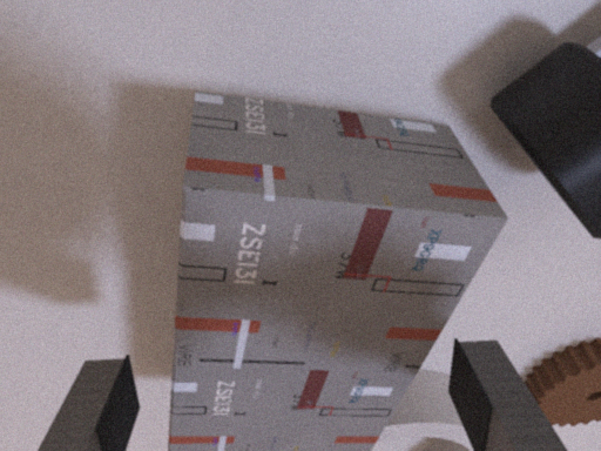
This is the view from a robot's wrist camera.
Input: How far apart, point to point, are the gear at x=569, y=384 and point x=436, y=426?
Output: about 6.2 cm
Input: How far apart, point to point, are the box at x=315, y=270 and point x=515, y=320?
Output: about 12.2 cm
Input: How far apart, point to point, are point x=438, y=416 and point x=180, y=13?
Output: about 16.8 cm
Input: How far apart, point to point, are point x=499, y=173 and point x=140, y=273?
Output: about 11.4 cm
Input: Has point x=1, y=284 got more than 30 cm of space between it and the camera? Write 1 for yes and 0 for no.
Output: 0
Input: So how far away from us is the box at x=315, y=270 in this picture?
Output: about 10.8 cm
